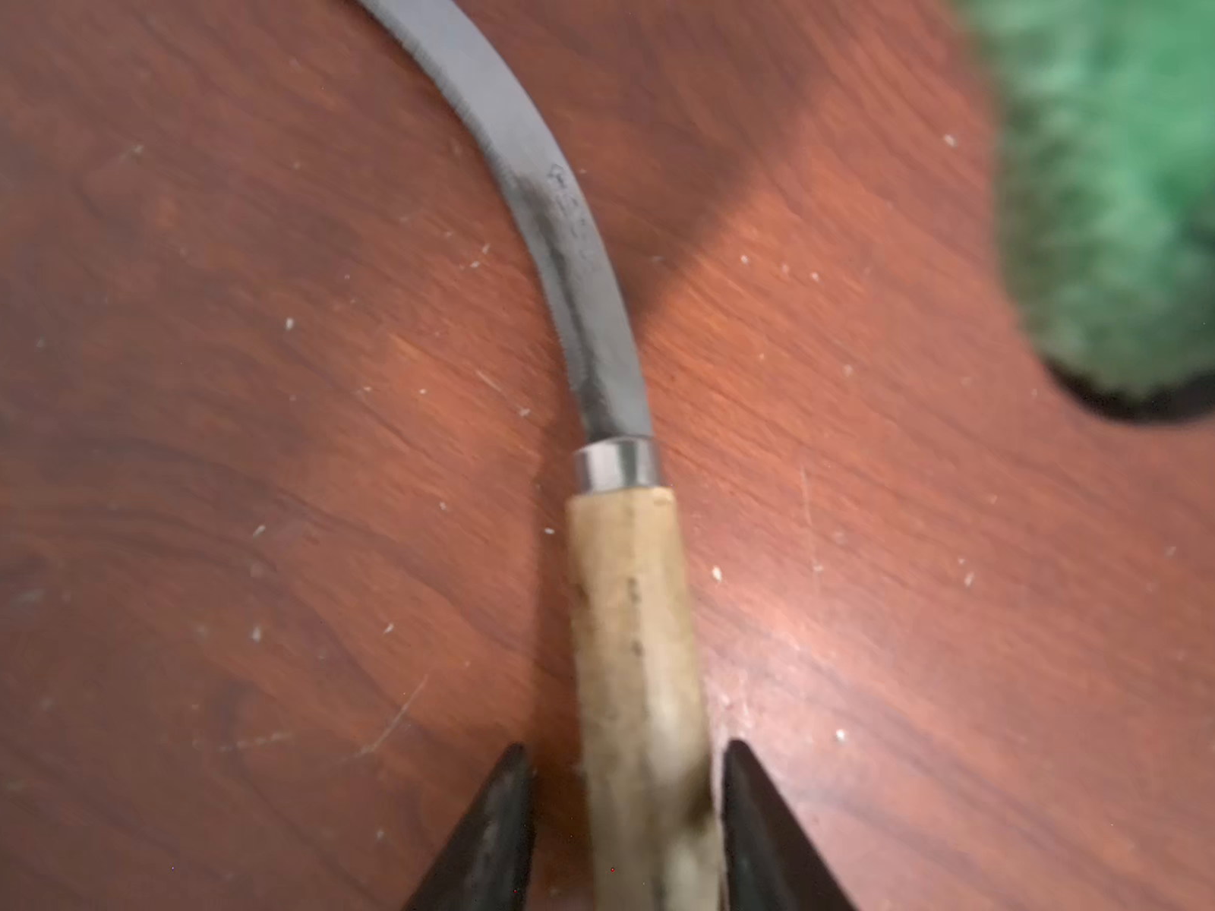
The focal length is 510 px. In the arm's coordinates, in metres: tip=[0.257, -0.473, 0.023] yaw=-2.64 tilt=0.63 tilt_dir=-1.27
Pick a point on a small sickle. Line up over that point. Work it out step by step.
Small sickle: at (627, 600)
Where the gripper would land: (631, 759)
Error right in the image ≈ -0.002 m
Error up in the image ≈ 0.029 m
Image right, in the arm's axes = (cos(yaw), sin(yaw)) = (cos(-2.64), sin(-2.64)) = (-0.877, -0.481)
Image up, in the arm's axes = (-sin(yaw), cos(yaw)) = (0.481, -0.877)
Move = error right · image right + error up · image up = -0.002 · (-0.877, -0.481) + 0.029 · (0.481, -0.877) = (0.016, -0.024) m
Target = tip + move = (0.257, -0.473) + (0.016, -0.024) = (0.273, -0.497) m
Length of the move = √(0.016² + (-0.024)²) = 0.029 m
Lined up already (within 0.02 m)? 0.029 ≥ 0.02, so no
